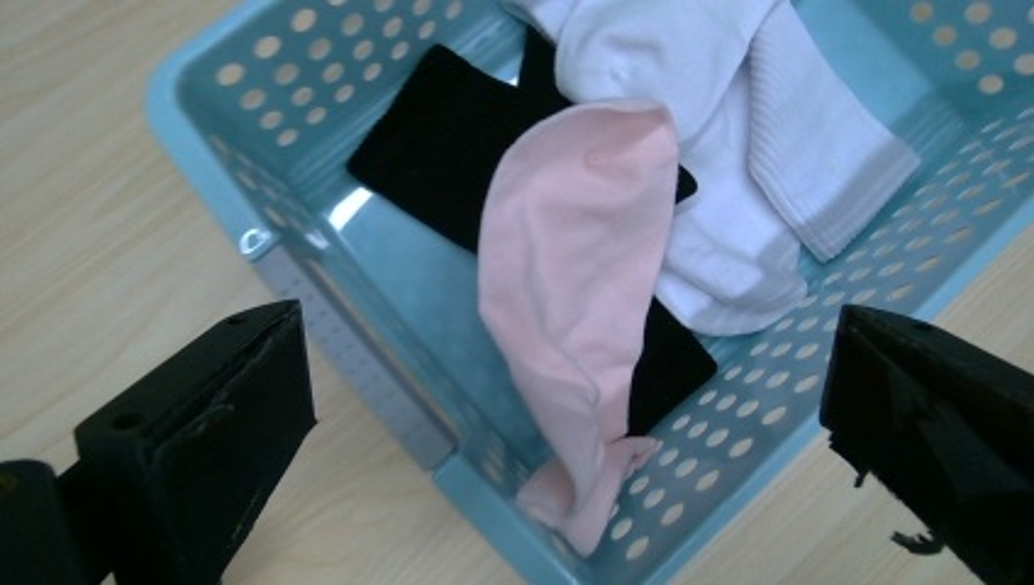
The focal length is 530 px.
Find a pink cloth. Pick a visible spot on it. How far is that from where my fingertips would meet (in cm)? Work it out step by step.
Where the fingertips would meet: pixel (562, 327), depth ≈ 11.4 cm
Pink cloth: pixel (579, 203), depth ≈ 21.1 cm
Forward = object depth - fingertip depth = 21.1 - 11.4 = 9.7 cm
Right of the fingertips ≈ 1.5 cm
Down from the fingertips ≈ -4.3 cm
Straight-line distance = √(forward² + right² + down²) = √(9.7² + 1.5² + (-4.3)²) = 10.7 cm
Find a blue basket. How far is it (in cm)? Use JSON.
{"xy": [274, 91], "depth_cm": 19.2}
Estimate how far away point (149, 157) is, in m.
0.24
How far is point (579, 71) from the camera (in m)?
0.22
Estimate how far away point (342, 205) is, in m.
0.24
